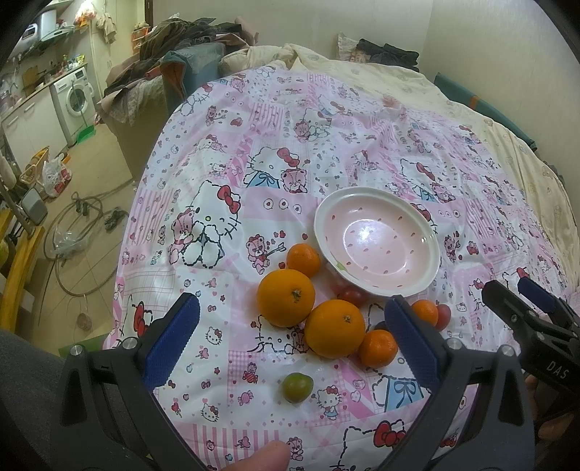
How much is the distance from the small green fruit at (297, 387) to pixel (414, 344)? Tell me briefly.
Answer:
Looks like 145mm.
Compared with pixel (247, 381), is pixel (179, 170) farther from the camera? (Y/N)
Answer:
Y.
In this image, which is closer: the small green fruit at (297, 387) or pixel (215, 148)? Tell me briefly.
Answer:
The small green fruit at (297, 387).
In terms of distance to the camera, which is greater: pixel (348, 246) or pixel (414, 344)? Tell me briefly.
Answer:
My answer is pixel (348, 246).
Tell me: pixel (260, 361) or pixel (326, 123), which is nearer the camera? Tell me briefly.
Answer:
The closer one is pixel (260, 361).
